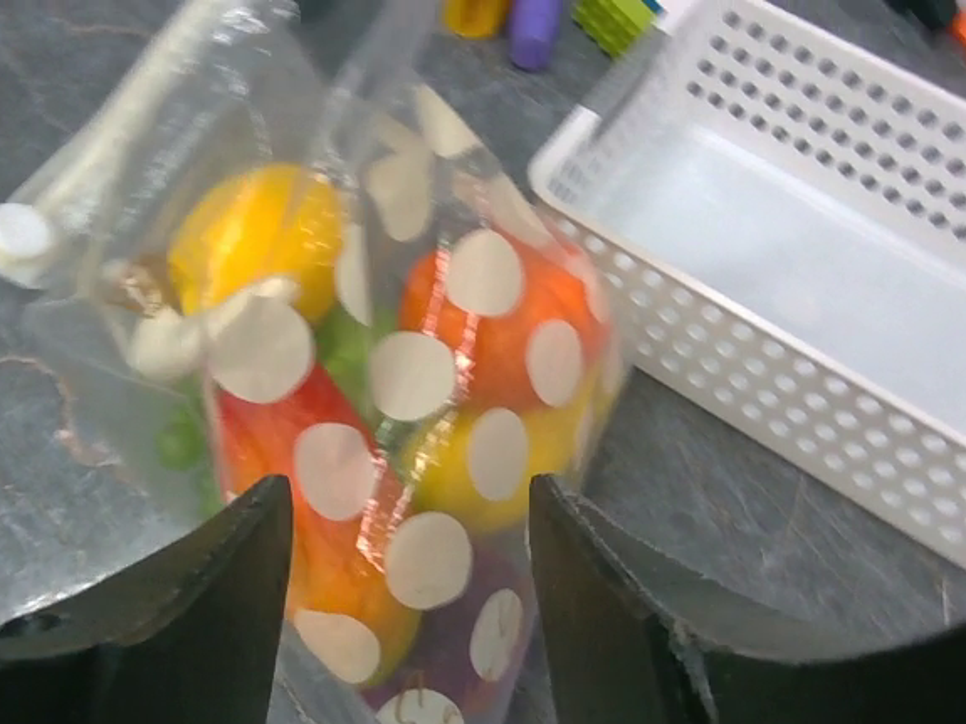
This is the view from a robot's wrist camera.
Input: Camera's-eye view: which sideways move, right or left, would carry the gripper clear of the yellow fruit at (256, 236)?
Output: Right
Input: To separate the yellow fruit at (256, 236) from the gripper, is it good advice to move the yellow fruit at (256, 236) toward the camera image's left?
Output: Yes
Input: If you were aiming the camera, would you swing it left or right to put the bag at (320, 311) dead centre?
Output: Left
